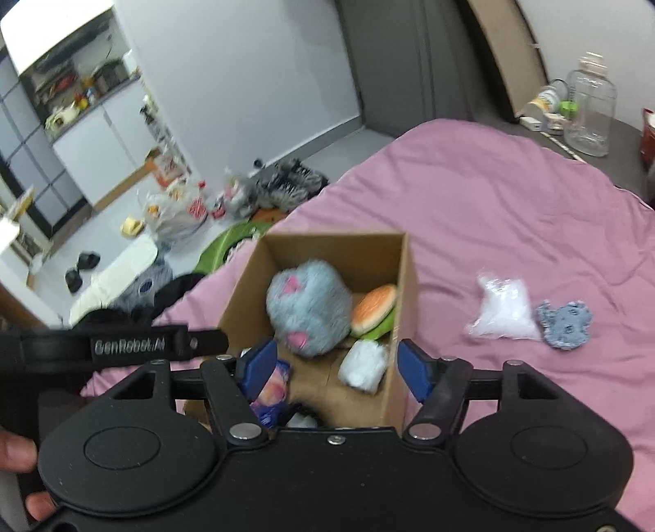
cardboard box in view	yes
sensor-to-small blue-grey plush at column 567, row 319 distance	238 millimetres
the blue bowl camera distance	can't see any blue bowl
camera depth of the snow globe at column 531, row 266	no snow globe in view
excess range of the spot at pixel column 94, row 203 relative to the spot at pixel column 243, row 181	588 millimetres
